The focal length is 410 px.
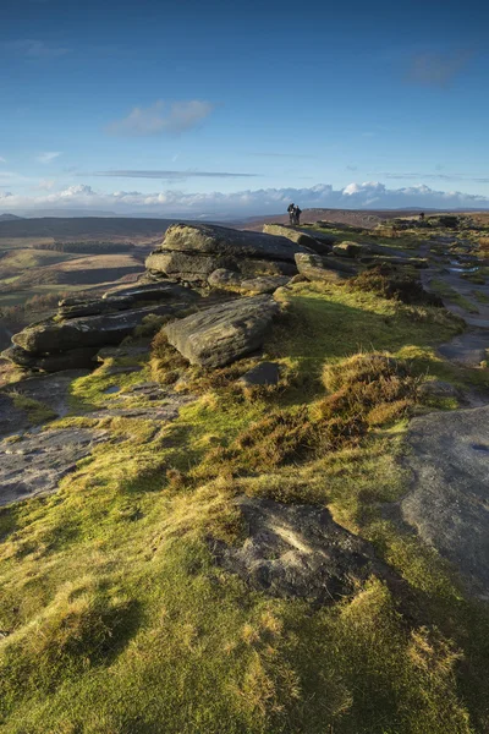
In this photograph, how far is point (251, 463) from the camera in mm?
10383

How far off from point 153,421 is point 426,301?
18053 millimetres

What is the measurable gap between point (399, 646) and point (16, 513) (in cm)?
880

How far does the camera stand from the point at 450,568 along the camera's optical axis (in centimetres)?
635

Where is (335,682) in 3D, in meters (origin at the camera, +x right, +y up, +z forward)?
(1.06, -3.67, 4.76)

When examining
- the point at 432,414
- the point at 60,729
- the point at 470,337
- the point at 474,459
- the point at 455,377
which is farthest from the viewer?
the point at 470,337

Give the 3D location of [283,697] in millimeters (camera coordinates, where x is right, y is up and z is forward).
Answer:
(427, -3665, 4523)

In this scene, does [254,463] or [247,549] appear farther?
[254,463]

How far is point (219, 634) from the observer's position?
5305 millimetres

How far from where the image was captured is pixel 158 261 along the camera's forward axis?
114 feet

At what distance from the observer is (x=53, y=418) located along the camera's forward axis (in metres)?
16.2

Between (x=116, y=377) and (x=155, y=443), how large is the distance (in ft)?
26.2

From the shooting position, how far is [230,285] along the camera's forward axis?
95.8 feet

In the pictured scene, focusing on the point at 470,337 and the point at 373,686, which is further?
the point at 470,337

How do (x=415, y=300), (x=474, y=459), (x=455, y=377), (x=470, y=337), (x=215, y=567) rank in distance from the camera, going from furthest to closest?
(x=415, y=300)
(x=470, y=337)
(x=455, y=377)
(x=474, y=459)
(x=215, y=567)

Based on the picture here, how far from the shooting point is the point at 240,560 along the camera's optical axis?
21.5ft

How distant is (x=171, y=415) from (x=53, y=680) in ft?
31.7

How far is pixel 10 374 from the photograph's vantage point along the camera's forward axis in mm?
22234

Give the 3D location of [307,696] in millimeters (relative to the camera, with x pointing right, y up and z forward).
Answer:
(705, -3690, 4570)

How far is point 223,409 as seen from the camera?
1392 cm

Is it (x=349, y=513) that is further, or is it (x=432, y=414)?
(x=432, y=414)

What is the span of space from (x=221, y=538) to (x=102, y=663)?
8.18ft

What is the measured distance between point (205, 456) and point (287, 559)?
4.88m
